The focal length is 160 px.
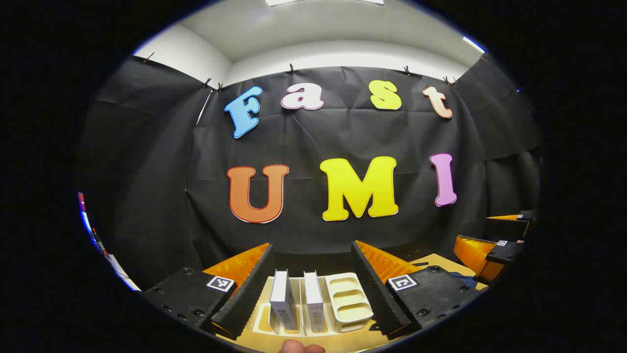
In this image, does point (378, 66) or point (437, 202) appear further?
point (378, 66)

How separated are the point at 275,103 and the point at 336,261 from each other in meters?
0.912

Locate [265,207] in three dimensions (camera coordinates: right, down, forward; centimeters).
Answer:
(-20.3, 14.2, 62.6)

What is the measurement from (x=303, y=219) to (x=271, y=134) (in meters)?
0.454

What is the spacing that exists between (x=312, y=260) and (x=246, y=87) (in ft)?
3.685

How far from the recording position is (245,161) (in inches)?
26.31

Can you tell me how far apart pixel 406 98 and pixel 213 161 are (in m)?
1.095

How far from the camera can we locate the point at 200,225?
0.615 metres

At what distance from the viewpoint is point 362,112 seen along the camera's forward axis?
67.5cm

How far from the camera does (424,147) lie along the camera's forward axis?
0.590 m

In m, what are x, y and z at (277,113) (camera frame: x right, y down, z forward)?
(-0.175, -0.366, 0.699)

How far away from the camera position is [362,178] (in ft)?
2.027

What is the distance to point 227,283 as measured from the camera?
0.062 m

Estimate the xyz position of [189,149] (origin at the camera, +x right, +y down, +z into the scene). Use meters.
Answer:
(-0.697, -0.185, 0.658)

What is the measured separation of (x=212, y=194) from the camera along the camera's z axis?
63.9 centimetres

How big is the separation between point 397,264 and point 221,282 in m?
0.122

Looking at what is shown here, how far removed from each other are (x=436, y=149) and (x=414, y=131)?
15.1 centimetres

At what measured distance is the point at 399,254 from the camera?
55.8cm

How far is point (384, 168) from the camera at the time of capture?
0.612 metres
